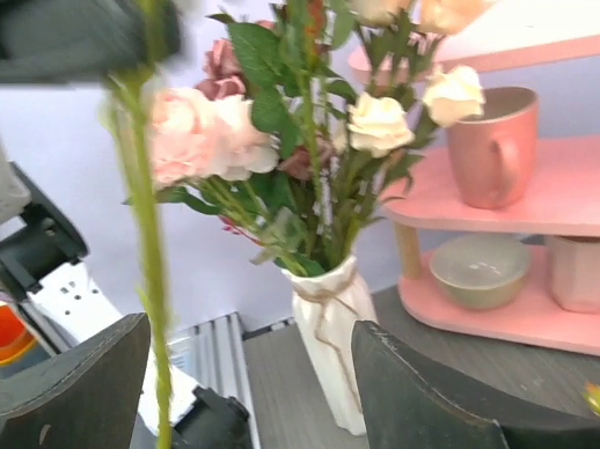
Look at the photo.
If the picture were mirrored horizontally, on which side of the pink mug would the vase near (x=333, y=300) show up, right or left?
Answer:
right
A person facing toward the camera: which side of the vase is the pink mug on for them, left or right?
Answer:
left
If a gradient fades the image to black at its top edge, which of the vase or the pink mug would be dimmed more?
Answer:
the pink mug
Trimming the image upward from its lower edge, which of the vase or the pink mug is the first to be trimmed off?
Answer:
the vase
